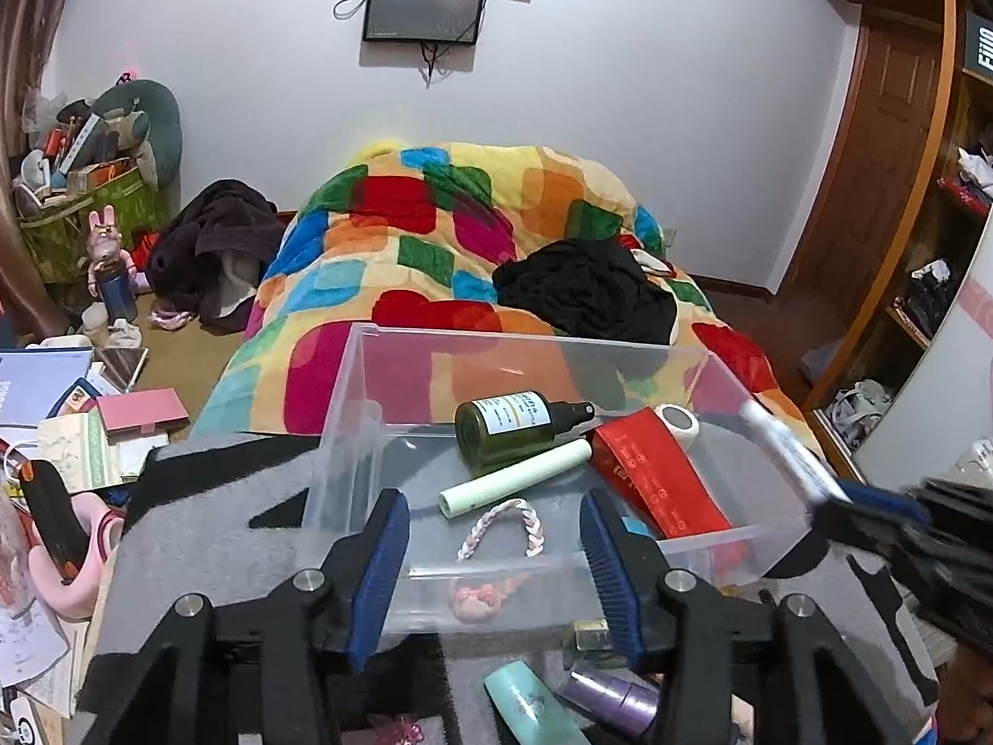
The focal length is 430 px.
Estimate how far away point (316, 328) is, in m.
0.452
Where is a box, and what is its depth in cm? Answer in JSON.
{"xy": [401, 384], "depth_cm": 26.9}
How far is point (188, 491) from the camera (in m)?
0.207
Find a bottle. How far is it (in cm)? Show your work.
Location: (505, 430)
Endpoints: (517, 392), (533, 455)
Apparent size = √((533 - 517)² + (455 - 392)²) = 65 px
Physical size ≈ 3.9 cm
Depth = focal length · physical size / apparent size = 430 · 3.9 / 65 = 25.8 cm
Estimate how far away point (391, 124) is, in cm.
133.7
